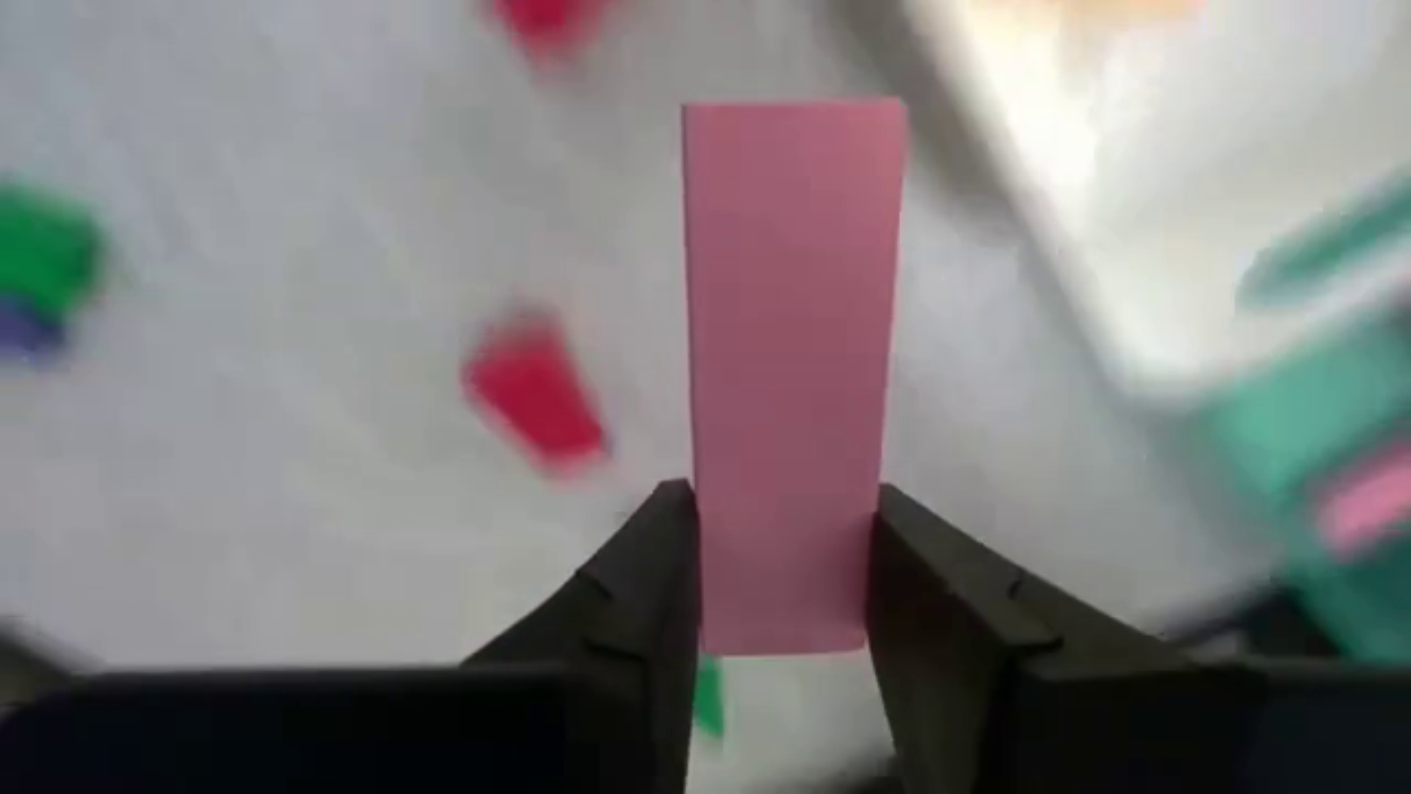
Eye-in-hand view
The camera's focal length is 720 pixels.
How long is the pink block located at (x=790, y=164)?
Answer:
6.9 centimetres
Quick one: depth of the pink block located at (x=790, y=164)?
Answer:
8.0 centimetres
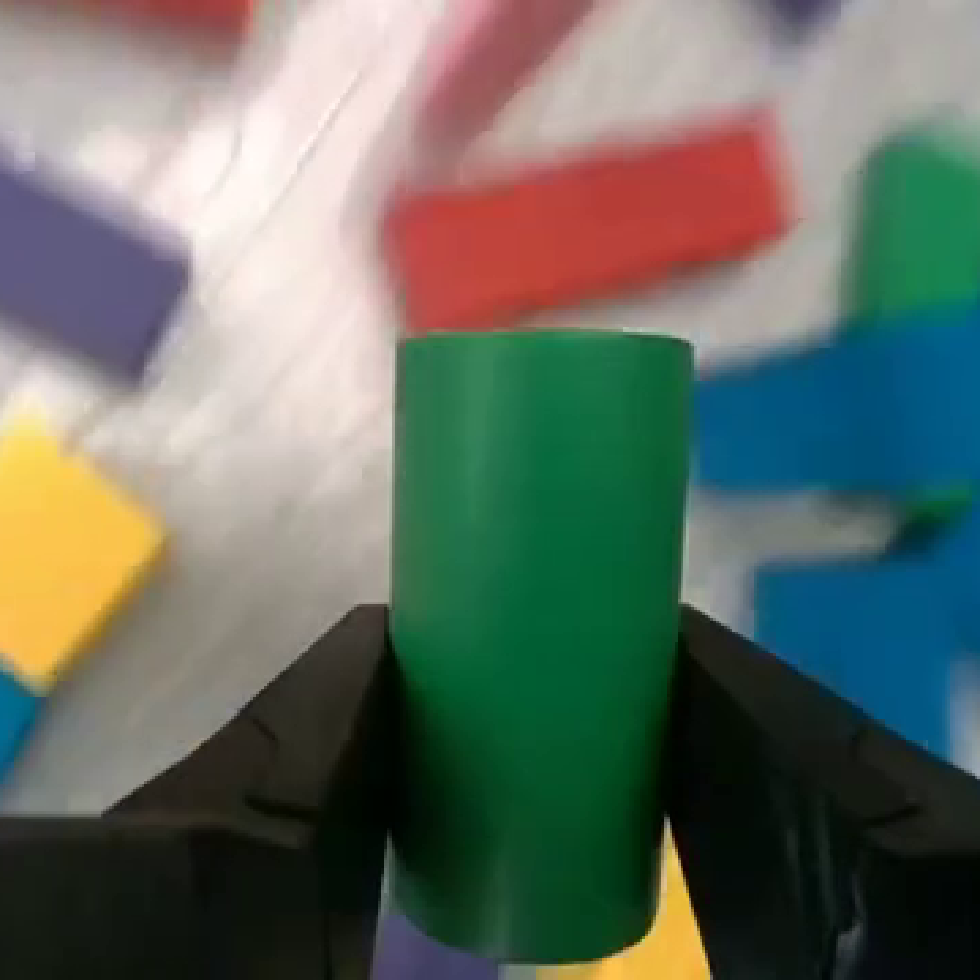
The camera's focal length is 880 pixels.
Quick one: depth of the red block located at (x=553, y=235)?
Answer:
17.4 centimetres
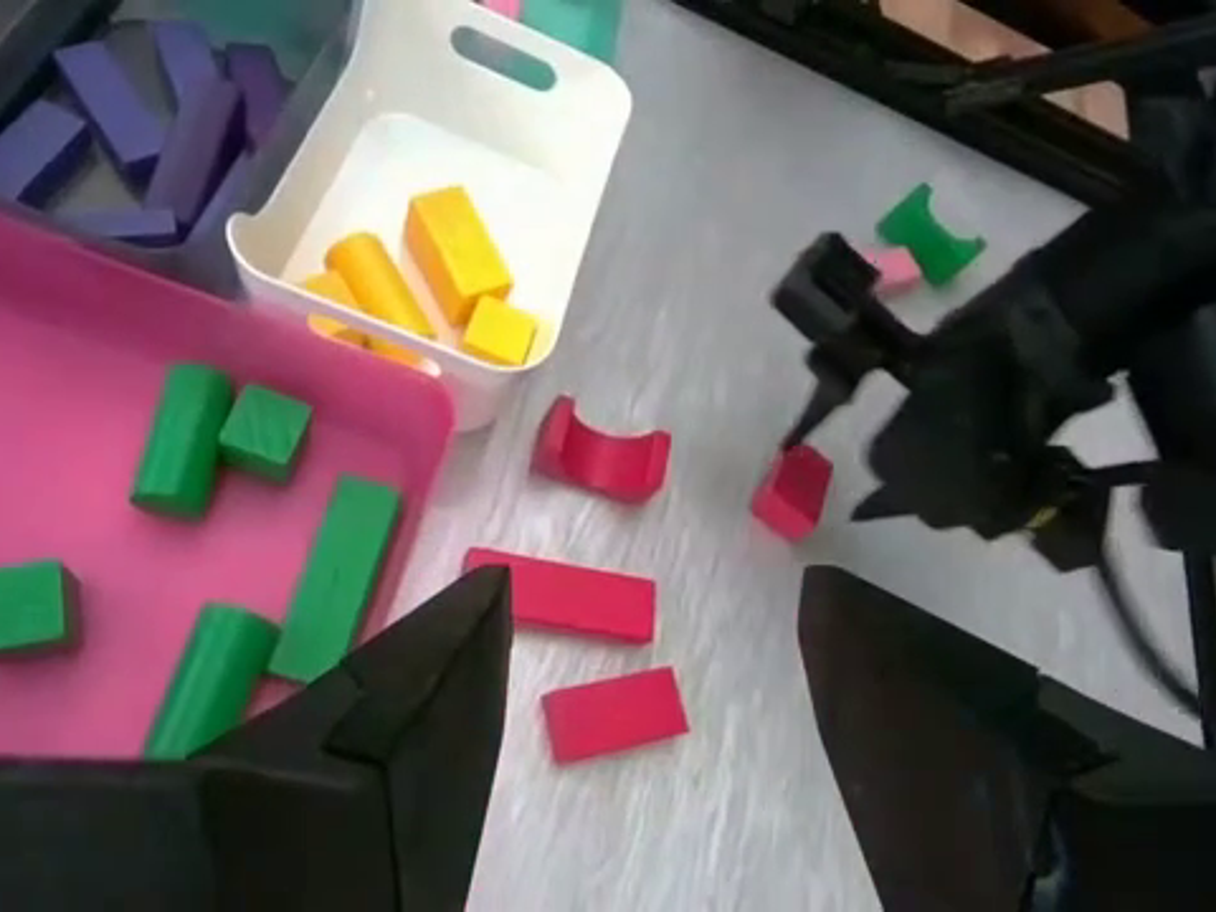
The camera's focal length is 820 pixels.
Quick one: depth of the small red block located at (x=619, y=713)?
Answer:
35.8 centimetres
